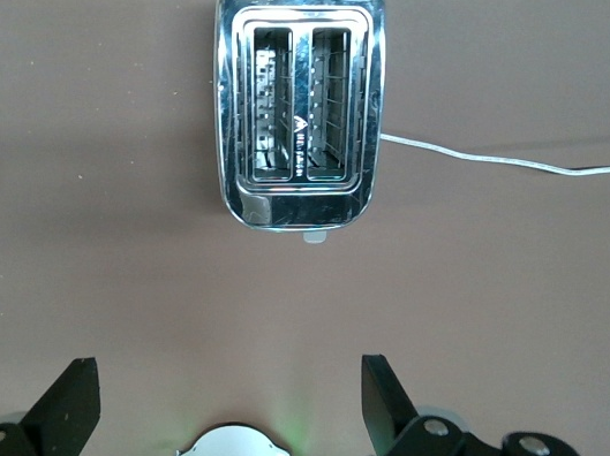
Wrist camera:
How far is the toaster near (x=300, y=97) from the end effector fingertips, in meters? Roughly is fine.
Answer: Approximately 0.29 metres.
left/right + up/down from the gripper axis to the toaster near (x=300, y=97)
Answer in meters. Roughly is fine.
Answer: Right 0.05 metres, up 0.13 metres.
